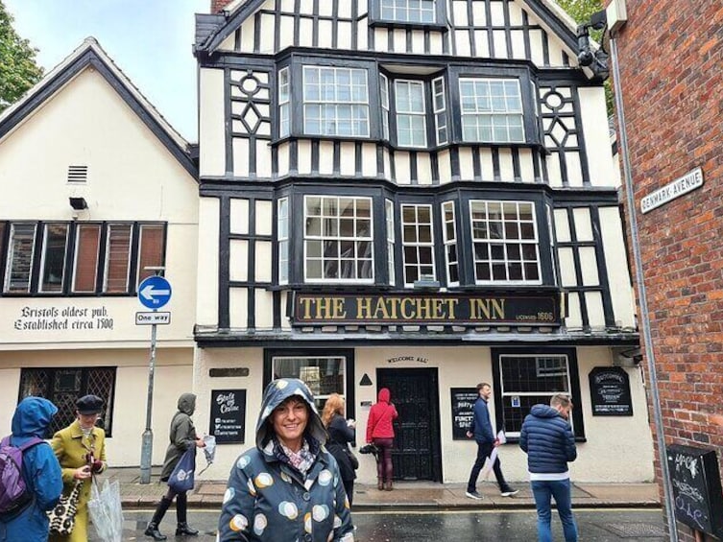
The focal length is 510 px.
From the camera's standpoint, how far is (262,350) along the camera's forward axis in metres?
10.5

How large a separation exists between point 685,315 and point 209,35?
10.7 metres

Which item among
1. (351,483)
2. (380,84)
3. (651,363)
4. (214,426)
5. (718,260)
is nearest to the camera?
(718,260)

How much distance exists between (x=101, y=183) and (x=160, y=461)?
6.52m

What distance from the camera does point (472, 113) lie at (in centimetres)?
1197

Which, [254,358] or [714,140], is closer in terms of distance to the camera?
[714,140]

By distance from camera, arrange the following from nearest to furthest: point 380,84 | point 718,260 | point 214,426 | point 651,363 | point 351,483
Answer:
point 718,260, point 651,363, point 351,483, point 214,426, point 380,84

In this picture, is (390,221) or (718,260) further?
(390,221)

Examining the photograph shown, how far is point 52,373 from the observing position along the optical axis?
449 inches

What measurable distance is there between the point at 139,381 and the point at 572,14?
793 inches

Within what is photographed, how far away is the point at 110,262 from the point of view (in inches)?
460

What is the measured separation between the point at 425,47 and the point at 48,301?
34.3ft

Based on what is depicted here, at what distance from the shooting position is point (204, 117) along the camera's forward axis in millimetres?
11189

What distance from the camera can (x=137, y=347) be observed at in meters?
11.3

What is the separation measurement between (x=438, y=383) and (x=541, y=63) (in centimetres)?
814

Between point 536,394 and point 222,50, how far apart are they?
1028cm

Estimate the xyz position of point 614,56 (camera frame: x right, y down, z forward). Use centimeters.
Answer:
(270, -230, 560)

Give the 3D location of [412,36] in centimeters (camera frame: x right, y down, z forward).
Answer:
(121, -560, 1235)

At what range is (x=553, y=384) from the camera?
11.3 metres

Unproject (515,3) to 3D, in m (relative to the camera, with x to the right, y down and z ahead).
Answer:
(3.77, -6.60, 12.80)

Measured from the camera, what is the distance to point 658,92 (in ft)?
16.2

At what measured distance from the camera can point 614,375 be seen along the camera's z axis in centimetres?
1118
